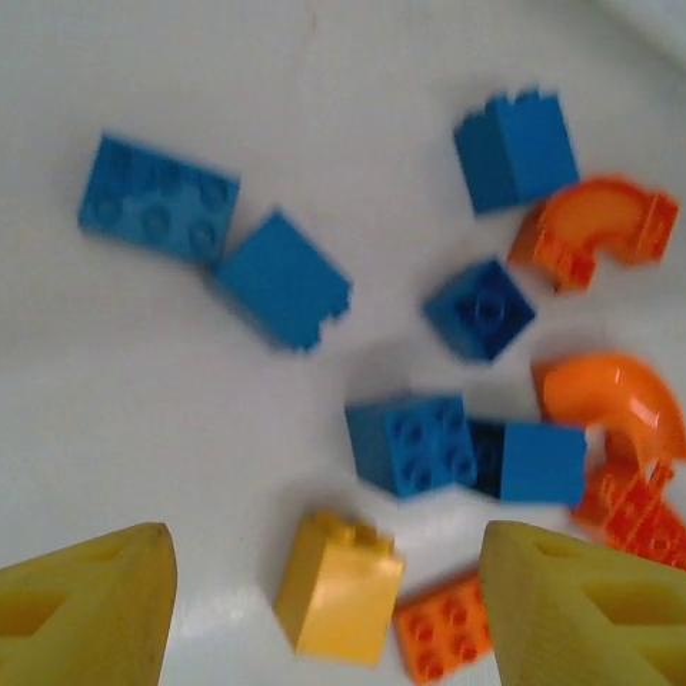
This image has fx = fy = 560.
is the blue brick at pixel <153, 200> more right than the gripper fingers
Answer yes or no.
No.
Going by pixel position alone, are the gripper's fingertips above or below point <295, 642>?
Above.
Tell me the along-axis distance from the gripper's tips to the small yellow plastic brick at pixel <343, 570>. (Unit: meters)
About 0.069 meters.
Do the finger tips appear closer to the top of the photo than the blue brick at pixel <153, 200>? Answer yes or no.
No.
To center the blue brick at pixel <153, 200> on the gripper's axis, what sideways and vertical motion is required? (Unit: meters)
0.057 meters left, 0.034 meters up.
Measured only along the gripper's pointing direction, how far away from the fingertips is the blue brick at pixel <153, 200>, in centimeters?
About 11.9 centimeters.
